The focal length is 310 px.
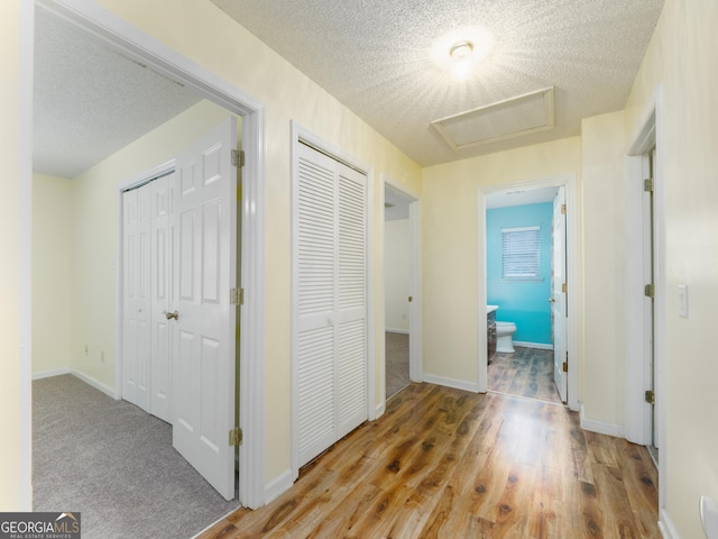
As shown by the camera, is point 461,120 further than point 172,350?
Yes

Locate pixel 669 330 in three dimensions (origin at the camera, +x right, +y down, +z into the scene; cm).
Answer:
(141, 28, 142)

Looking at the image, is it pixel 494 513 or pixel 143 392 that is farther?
pixel 143 392

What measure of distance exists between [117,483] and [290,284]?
1537 mm

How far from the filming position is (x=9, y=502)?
2.96ft

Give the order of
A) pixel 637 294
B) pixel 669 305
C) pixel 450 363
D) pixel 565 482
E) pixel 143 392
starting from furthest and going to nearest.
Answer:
pixel 450 363 → pixel 143 392 → pixel 637 294 → pixel 565 482 → pixel 669 305

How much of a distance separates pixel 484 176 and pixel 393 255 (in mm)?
3840

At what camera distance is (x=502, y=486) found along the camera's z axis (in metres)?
1.79

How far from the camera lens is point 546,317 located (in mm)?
5062

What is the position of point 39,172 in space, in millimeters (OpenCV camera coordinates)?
(-3874, -1178, 3787)

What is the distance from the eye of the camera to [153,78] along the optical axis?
202 cm

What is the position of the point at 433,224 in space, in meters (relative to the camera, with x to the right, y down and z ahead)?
(0.85, -0.52, 3.56)

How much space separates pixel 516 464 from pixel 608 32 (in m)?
2.53

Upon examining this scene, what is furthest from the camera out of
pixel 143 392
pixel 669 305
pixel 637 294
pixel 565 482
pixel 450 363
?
pixel 450 363

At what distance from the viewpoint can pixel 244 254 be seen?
66.1 inches

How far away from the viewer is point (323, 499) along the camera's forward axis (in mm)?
1690

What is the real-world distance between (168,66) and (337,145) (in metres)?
1.16

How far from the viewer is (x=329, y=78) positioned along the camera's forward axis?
202 centimetres

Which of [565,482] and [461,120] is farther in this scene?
[461,120]

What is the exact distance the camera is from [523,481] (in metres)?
1.83

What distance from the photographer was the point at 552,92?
2.15 m

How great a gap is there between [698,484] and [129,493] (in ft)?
8.62

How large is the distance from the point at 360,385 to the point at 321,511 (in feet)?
3.30
